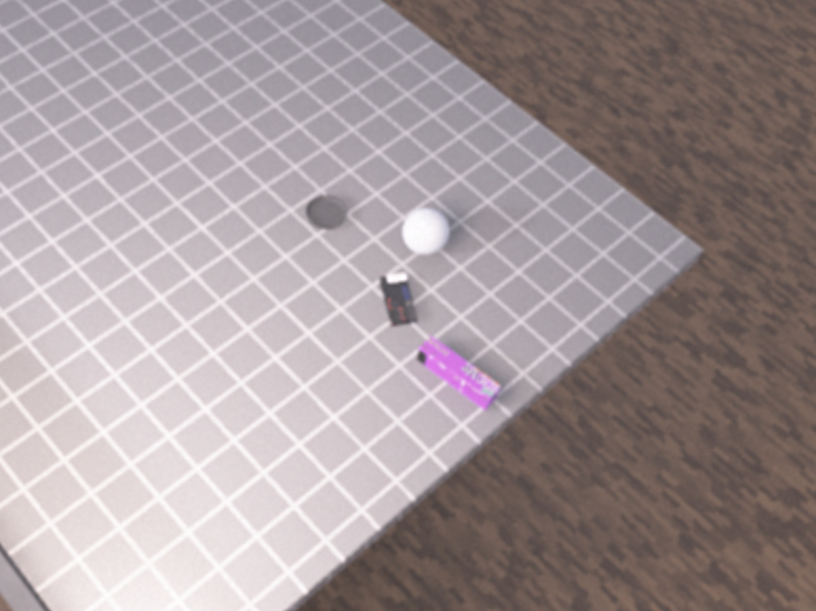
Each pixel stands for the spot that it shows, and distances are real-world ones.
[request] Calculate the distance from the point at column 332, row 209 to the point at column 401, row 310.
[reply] ~181 mm.
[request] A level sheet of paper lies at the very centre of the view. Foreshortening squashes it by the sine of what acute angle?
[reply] ~56°.
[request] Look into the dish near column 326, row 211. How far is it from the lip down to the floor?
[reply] ~7 mm.
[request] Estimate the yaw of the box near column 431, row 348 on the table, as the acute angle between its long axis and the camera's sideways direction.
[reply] ~38°.
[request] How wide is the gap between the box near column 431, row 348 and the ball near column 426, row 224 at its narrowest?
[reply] ~124 mm.
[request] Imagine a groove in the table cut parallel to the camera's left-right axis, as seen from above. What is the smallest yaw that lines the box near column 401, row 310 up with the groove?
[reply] ~77°.
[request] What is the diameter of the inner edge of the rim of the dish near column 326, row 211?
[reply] ~52 mm.
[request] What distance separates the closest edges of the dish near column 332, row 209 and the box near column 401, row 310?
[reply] ~94 mm.
